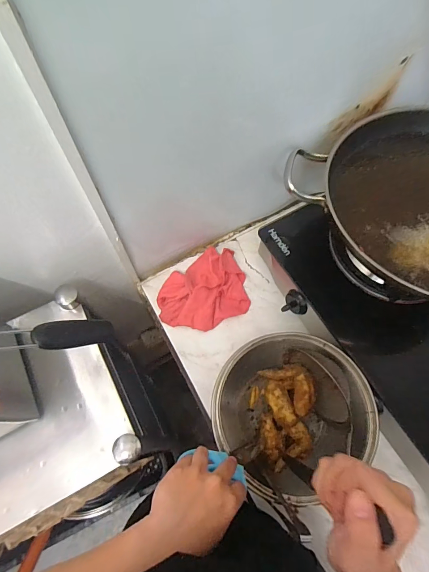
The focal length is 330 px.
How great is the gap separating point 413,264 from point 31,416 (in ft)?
1.936

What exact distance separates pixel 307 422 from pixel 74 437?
1.179ft

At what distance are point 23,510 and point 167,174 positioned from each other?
560mm

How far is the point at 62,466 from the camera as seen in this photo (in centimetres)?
45.0

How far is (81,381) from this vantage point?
489mm

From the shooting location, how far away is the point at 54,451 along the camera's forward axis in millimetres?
456

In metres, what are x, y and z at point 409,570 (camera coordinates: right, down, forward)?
(0.288, 0.420, 0.493)

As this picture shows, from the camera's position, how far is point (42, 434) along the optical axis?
464 mm

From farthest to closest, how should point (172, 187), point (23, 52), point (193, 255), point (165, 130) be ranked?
point (193, 255) > point (172, 187) > point (165, 130) > point (23, 52)

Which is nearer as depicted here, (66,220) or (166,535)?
(166,535)

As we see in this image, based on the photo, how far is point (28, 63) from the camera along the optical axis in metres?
0.277

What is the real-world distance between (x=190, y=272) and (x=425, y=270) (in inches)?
15.68

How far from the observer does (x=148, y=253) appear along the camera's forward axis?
648 mm

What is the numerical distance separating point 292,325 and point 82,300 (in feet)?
1.254

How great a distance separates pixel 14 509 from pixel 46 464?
6.1 cm

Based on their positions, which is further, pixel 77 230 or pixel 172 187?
pixel 172 187

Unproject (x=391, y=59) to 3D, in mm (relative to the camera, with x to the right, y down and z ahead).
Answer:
(283, -362, 542)

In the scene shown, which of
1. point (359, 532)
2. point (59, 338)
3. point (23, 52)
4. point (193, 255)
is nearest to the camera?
point (359, 532)

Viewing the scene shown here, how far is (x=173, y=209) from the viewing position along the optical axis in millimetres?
646

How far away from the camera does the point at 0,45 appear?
0.851 feet

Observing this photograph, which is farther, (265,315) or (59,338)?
(265,315)

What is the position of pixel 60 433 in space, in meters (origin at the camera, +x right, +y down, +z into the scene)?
(-0.220, 0.210, 0.465)

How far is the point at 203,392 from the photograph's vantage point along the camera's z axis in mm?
590
